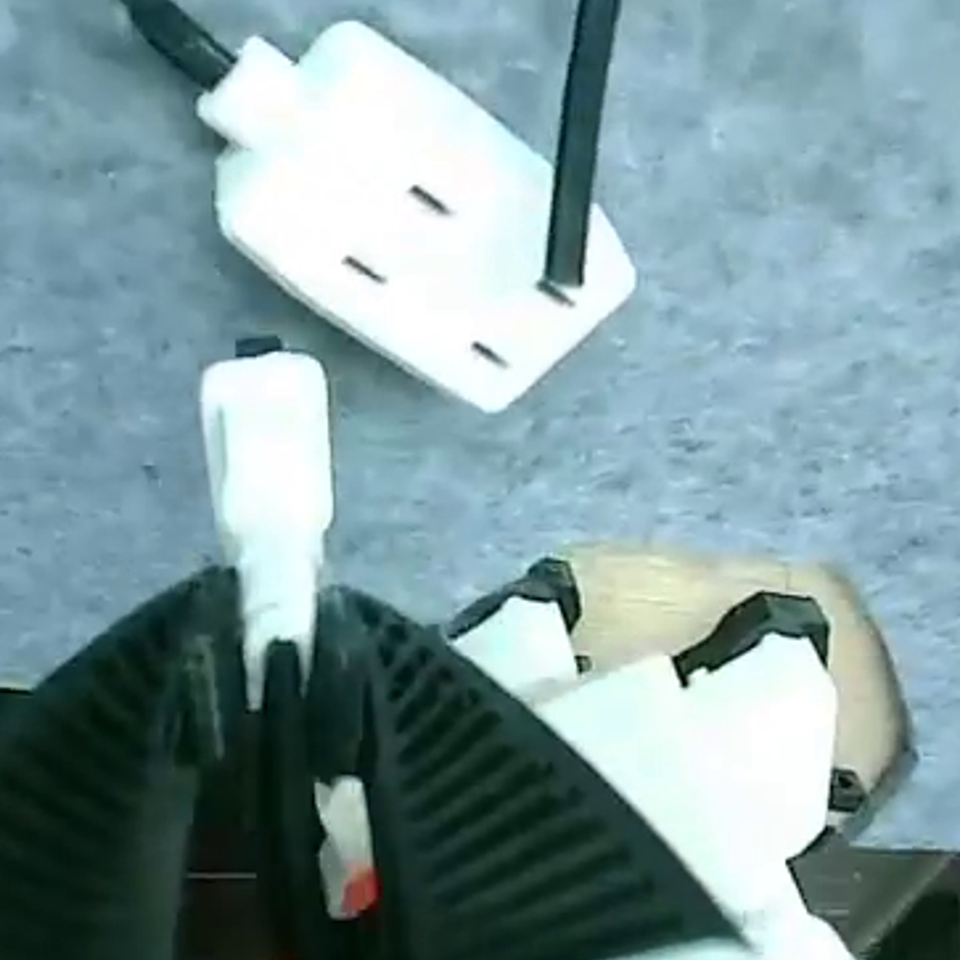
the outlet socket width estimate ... 1.3 inches
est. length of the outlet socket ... 2.1 inches
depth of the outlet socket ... 5.8 inches
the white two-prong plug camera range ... 5.4 inches
